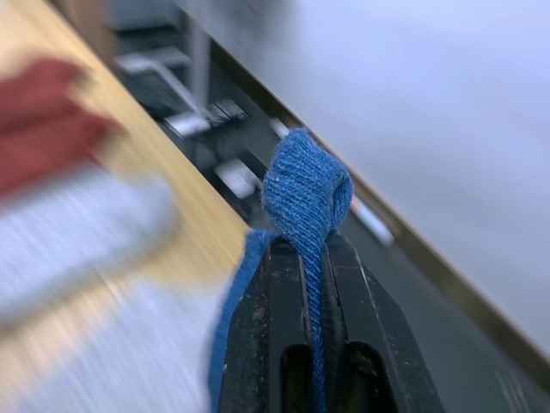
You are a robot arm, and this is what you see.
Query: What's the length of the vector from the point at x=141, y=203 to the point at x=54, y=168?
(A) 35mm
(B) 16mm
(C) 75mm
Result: (C) 75mm
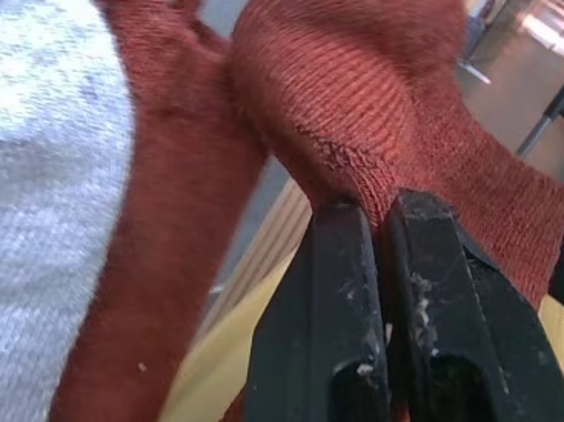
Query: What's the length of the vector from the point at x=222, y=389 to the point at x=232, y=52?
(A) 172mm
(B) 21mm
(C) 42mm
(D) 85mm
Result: (A) 172mm
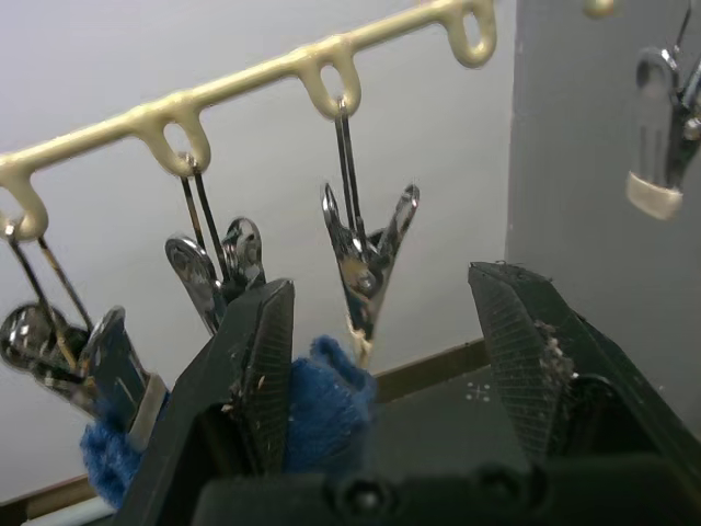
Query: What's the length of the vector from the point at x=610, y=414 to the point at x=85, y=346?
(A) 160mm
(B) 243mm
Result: (A) 160mm
